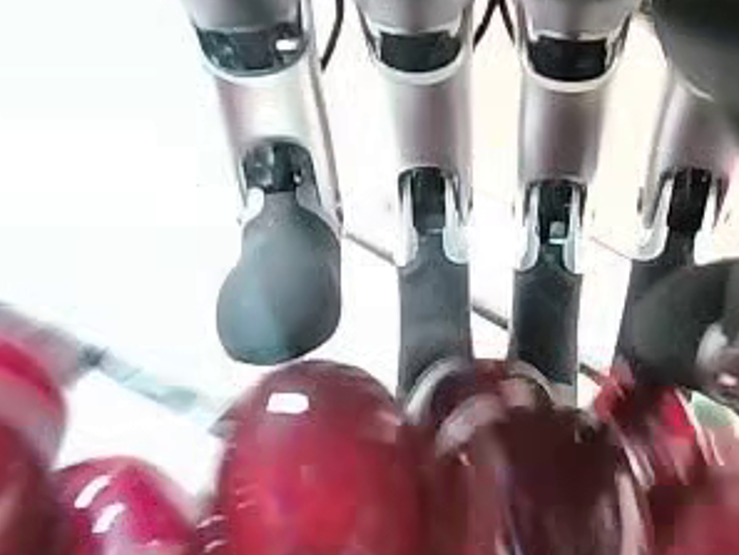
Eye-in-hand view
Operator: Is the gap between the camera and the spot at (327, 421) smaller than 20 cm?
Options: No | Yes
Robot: Yes
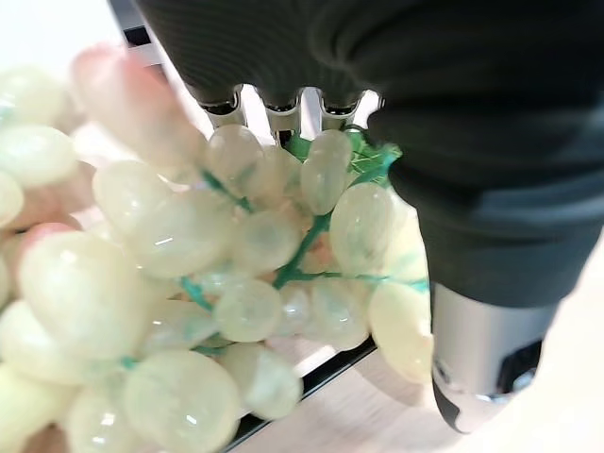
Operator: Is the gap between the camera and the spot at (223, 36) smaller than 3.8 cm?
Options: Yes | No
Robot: No
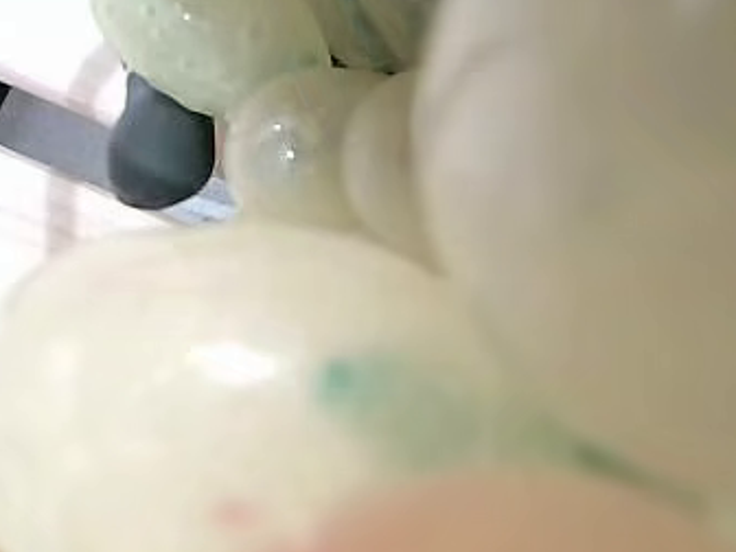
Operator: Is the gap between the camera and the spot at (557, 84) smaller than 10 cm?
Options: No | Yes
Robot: Yes
